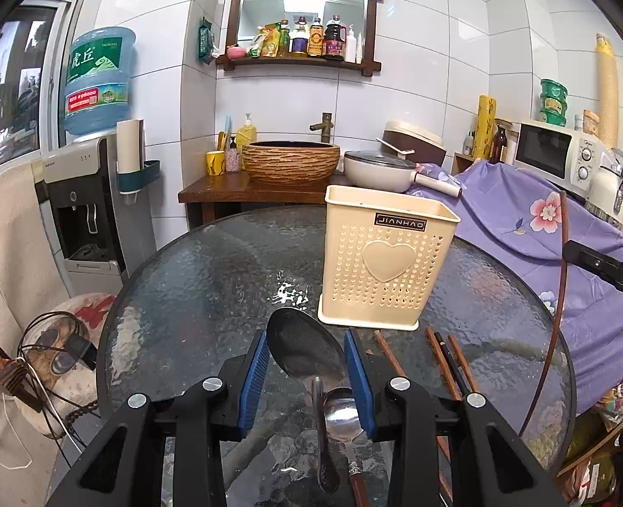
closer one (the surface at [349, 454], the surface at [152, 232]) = The surface at [349, 454].
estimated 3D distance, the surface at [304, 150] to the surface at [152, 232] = 69 centimetres.
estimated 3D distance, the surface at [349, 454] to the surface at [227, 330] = 20 centimetres.
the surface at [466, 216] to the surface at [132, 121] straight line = 112 centimetres.
